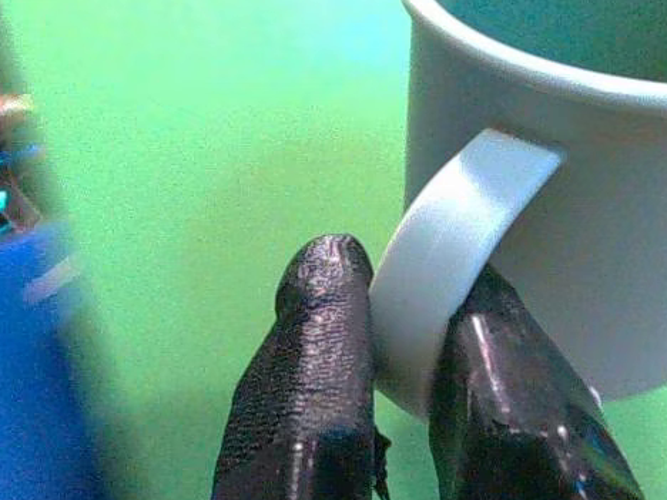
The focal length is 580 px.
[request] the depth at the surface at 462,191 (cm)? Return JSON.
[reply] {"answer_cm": 7.6}
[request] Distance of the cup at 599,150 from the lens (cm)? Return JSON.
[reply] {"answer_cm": 7.6}
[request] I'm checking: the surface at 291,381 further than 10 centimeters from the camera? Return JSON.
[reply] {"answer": false}
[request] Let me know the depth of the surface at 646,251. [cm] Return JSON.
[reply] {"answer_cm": 8.9}
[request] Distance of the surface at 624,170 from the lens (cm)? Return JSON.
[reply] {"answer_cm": 7.7}
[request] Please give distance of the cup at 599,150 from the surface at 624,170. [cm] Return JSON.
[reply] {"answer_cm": 0.5}
